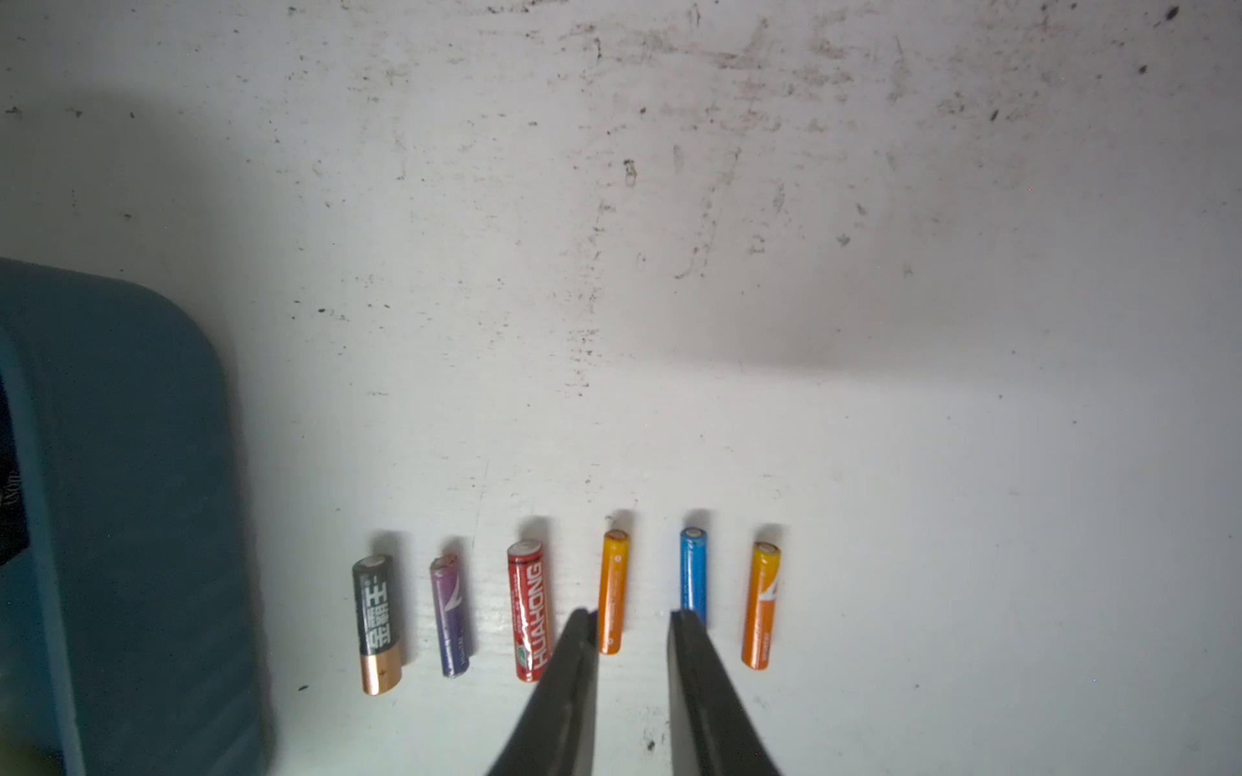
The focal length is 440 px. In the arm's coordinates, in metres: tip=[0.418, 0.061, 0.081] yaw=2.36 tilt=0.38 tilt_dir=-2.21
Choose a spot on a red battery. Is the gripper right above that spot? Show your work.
Red battery: at (532, 653)
Going straight down, the gripper lands at: (634, 510)
Error right in the image ≈ -0.038 m
Error up in the image ≈ -0.049 m
Image right, in the arm's axes = (cos(yaw), sin(yaw)) = (cos(2.36), sin(2.36)) = (-0.710, 0.704)
Image up, in the arm's axes = (-sin(yaw), cos(yaw)) = (-0.704, -0.710)
Move = error right × image right + error up × image up = -0.038 × (-0.710, 0.704) + (-0.049) × (-0.704, -0.710) = (0.061, 0.008) m
New position = tip + move = (0.418, 0.061) + (0.061, 0.008) = (0.479, 0.069) m
Distance to move = √(0.061² + 0.008²) = 0.062 m
Lined up (within 0.02 m)? 0.062 ≥ 0.02, so no
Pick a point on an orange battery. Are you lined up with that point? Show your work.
Orange battery: at (765, 559)
Going straight down, the gripper lands at: (634, 510)
Error right in the image ≈ 0.048 m
Error up in the image ≈ -0.013 m
Image right, in the arm's axes = (cos(yaw), sin(yaw)) = (cos(2.36), sin(2.36)) = (-0.710, 0.704)
Image up, in the arm's axes = (-sin(yaw), cos(yaw)) = (-0.704, -0.710)
Move = error right × image right + error up × image up = 0.048 × (-0.710, 0.704) + (-0.013) × (-0.704, -0.710) = (-0.025, 0.043) m
New position = tip + move = (0.418, 0.061) + (-0.025, 0.043) = (0.393, 0.104) m
Distance to move = √((-0.025)² + 0.043²) = 0.050 m
Lined up (within 0.02 m)? 0.050 ≥ 0.02, so no
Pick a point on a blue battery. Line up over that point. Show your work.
Blue battery: at (692, 537)
Going straight down, the gripper lands at: (634, 510)
Error right in the image ≈ 0.021 m
Error up in the image ≈ -0.006 m
Image right, in the arm's axes = (cos(yaw), sin(yaw)) = (cos(2.36), sin(2.36)) = (-0.710, 0.704)
Image up, in the arm's axes = (-sin(yaw), cos(yaw)) = (-0.704, -0.710)
Move = error right × image right + error up × image up = 0.021 × (-0.710, 0.704) + (-0.006) × (-0.704, -0.710) = (-0.011, 0.019) m
New position = tip + move = (0.418, 0.061) + (-0.011, 0.019) = (0.407, 0.080) m
Distance to move = √((-0.011)² + 0.019²) = 0.022 m
Lined up before the move (within 0.02 m)? 0.022 ≥ 0.02, so no
